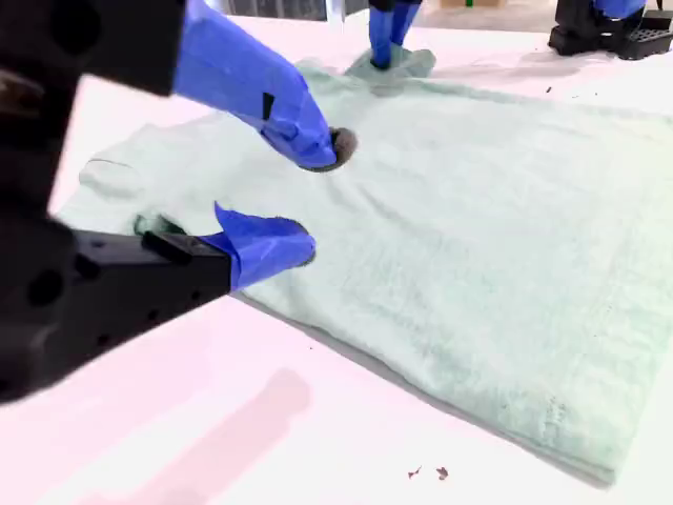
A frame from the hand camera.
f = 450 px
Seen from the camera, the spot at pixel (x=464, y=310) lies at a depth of 10 cm.
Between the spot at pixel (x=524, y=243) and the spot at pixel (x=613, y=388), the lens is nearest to the spot at pixel (x=613, y=388).
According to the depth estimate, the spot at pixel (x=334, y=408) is 9 cm from the camera.
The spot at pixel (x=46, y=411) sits 10 cm from the camera.
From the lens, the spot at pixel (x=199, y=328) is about 12 cm away.
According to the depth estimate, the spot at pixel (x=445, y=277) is 11 cm from the camera.
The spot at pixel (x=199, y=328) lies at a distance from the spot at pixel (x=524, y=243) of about 9 cm.
